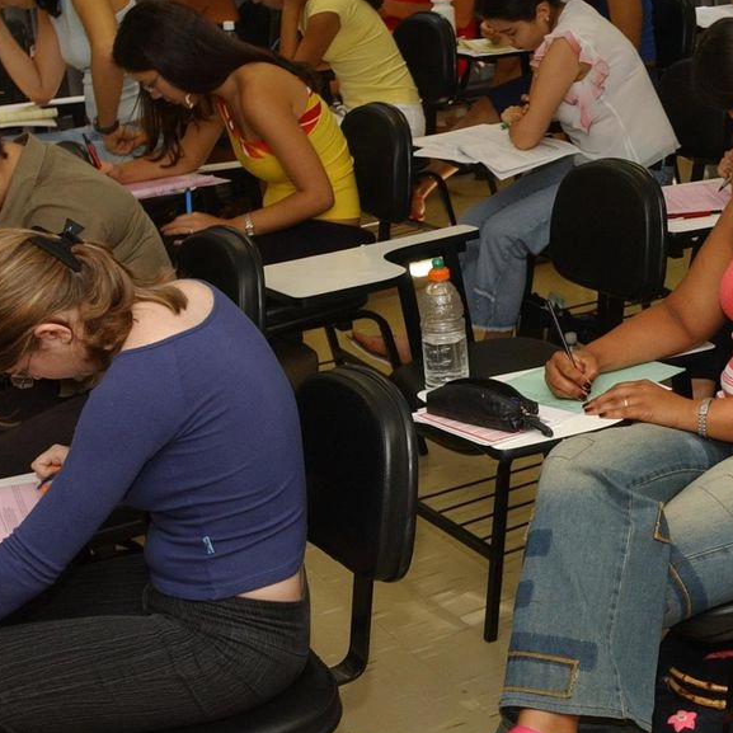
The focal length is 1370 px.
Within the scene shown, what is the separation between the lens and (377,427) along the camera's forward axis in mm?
1850

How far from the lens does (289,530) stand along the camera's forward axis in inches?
74.1

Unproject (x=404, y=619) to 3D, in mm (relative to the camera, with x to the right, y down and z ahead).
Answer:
(82, 540, 2934)

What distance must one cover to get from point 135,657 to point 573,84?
2.47 m

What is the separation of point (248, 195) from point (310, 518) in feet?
8.89

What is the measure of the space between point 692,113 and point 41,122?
2.29 meters

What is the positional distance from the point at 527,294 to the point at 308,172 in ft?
2.33

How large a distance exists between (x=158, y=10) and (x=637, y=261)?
145 centimetres

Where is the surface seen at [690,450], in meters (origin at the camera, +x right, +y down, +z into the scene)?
(0.52, 0.14, 2.20)

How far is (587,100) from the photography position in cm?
379

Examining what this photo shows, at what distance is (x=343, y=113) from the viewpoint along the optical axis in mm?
5149

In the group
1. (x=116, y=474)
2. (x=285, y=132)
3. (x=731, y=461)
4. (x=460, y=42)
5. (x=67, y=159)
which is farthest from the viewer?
(x=460, y=42)

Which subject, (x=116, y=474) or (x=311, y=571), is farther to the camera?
(x=311, y=571)

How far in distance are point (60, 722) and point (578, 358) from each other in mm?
1091

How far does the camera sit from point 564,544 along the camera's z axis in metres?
1.99

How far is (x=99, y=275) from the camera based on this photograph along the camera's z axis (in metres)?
1.85

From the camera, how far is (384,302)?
491 centimetres

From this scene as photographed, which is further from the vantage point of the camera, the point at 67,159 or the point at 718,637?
the point at 67,159

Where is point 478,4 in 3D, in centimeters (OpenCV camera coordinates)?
(33, -105, 398)

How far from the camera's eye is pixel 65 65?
5.06 meters

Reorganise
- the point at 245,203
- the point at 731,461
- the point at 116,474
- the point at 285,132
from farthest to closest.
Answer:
the point at 245,203
the point at 285,132
the point at 731,461
the point at 116,474

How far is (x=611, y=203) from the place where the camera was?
2950 millimetres

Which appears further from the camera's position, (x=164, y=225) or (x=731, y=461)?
(x=164, y=225)
